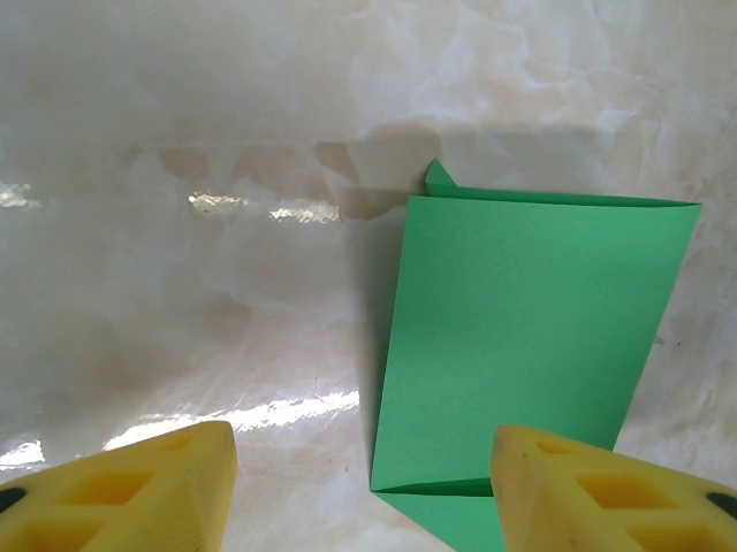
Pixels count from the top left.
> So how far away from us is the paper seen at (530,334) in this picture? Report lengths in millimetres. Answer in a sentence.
In camera coordinates, the paper seen at (530,334) has a depth of 151 millimetres.
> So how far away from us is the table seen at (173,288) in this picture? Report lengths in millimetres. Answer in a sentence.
In camera coordinates, the table seen at (173,288) has a depth of 107 millimetres.
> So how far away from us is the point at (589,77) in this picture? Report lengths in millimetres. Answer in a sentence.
In camera coordinates, the point at (589,77) has a depth of 154 millimetres.
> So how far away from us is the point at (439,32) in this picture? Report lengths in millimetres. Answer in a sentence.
In camera coordinates, the point at (439,32) has a depth of 124 millimetres.
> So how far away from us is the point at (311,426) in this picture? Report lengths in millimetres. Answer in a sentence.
In camera coordinates, the point at (311,426) has a depth of 132 millimetres.
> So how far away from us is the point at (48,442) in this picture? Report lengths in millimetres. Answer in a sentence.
In camera coordinates, the point at (48,442) has a depth of 101 millimetres.
